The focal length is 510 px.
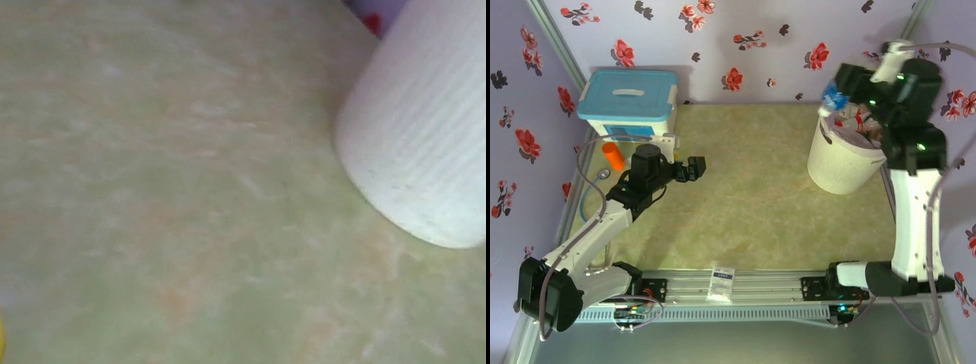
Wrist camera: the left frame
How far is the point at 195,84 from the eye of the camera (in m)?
0.541

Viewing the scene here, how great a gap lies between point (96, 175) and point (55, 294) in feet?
0.346

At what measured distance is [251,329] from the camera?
39.3 centimetres

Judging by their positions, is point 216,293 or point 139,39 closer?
point 216,293

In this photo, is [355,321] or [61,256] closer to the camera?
[61,256]

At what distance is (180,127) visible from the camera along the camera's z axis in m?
0.491

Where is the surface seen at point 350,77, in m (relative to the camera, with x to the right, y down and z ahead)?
(0.145, -0.142, 0.679)

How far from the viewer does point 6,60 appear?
0.454 metres

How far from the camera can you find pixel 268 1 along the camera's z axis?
2.356ft

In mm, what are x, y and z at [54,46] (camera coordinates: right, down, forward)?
(-185, -133, 489)

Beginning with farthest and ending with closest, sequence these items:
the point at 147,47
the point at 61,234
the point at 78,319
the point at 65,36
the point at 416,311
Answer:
the point at 147,47, the point at 65,36, the point at 416,311, the point at 61,234, the point at 78,319

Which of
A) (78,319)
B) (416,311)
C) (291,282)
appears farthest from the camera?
(416,311)

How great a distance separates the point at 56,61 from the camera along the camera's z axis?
47.8 centimetres

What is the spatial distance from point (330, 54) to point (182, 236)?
0.395m

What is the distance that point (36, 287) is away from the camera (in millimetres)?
346

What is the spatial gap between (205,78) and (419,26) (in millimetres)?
227

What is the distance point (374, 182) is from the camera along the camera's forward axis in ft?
1.699

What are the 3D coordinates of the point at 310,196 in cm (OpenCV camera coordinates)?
(6.6, 1.4, 50.4)

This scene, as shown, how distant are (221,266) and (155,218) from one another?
2.58 inches

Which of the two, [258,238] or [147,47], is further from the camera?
[147,47]

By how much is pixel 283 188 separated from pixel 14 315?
25.9 centimetres

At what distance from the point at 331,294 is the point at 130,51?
0.315m

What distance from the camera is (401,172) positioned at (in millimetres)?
490
